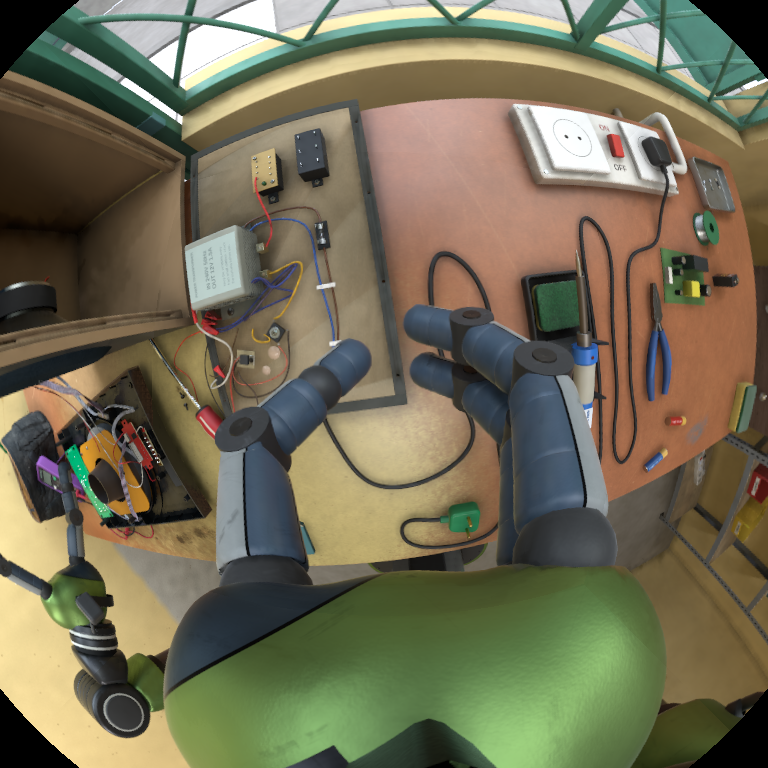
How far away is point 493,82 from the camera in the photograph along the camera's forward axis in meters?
0.247

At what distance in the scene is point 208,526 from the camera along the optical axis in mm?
372

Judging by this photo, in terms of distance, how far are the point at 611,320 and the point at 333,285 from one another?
31.2 cm

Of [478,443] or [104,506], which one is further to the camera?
[104,506]

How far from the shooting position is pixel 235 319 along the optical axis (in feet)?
0.902

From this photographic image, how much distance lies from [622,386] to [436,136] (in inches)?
14.38

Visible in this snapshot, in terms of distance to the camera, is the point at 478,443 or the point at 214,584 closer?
the point at 478,443

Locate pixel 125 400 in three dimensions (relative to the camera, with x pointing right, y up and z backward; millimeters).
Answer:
(-367, -23, -306)

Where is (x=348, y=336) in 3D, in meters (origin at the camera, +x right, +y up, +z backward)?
(-0.034, 0.045, -0.275)

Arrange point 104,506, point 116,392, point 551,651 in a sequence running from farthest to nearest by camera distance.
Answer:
point 104,506
point 116,392
point 551,651

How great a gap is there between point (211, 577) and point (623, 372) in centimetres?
153.8

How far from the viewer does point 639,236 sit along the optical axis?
9.39 inches

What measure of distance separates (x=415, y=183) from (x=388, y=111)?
0.101 m

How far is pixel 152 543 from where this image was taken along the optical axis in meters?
0.406

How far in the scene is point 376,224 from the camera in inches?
9.69

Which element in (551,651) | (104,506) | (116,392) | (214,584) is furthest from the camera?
(214,584)

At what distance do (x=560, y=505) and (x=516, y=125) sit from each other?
14.39 inches

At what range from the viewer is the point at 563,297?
0.252 metres

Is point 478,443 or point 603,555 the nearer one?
point 603,555

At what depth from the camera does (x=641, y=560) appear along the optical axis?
1.356m

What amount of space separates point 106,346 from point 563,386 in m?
0.342

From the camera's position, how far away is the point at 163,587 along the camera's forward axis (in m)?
0.690

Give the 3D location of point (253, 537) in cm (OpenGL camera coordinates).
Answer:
(-2.8, -3.2, -5.2)
